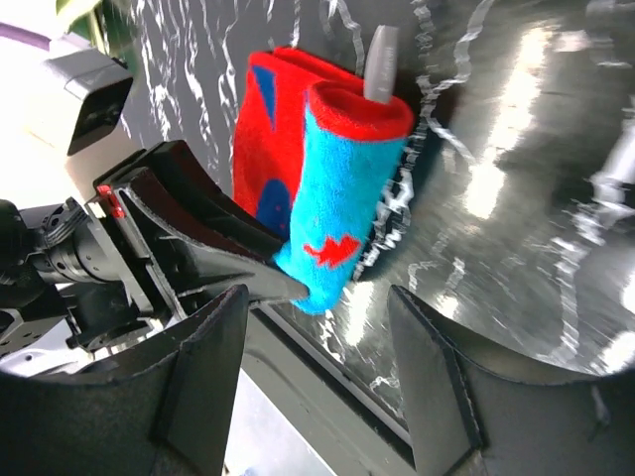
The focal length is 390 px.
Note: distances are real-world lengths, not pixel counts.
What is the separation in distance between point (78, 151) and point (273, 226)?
123mm

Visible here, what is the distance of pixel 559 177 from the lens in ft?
0.501

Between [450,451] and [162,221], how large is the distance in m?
0.178

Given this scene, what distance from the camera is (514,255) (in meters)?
0.178

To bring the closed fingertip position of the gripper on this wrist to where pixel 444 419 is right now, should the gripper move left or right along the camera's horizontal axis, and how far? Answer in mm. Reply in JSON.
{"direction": "right", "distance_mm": 28}

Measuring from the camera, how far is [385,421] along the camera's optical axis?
0.314 meters

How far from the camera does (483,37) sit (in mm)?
154

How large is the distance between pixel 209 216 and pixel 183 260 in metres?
0.032

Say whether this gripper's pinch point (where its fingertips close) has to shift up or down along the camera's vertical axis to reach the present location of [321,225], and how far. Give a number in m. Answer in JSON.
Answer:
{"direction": "up", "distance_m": 0.028}

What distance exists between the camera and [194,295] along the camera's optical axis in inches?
9.56

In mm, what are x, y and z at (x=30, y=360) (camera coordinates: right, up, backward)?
(-285, -116, -376)

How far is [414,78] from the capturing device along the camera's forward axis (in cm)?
18.3

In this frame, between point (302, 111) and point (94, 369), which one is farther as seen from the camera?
point (302, 111)

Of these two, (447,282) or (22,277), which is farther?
(22,277)

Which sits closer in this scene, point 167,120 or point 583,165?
point 583,165

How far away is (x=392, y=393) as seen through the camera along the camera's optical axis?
0.945 feet

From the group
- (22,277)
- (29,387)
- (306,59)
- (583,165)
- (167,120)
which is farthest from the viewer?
(167,120)

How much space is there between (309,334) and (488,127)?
241mm

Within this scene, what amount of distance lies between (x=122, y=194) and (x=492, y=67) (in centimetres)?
18.3

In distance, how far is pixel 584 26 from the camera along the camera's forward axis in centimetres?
13.0

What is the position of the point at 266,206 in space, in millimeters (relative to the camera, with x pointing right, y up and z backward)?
(-39, 25, -275)

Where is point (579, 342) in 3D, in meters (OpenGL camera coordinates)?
(0.115, -0.045, -0.170)

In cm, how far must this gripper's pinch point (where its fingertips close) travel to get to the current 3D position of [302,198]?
6.2

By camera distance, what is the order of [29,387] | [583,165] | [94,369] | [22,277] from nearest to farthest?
[29,387] < [94,369] < [583,165] < [22,277]

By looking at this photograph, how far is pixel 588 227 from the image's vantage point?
5.97 inches

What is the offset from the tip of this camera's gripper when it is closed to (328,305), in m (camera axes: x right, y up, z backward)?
(0.006, -0.020, -0.092)

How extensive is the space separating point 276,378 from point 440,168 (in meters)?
0.327
